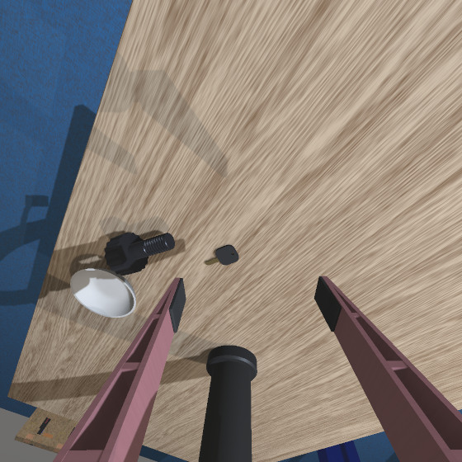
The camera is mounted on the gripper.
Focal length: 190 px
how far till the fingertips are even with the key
roughly 11.5 cm
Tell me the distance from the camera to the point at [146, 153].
roughly 19.6 cm
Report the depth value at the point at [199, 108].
roughly 17.4 cm
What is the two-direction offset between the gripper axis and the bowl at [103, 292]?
left by 20.6 cm, down by 12.9 cm
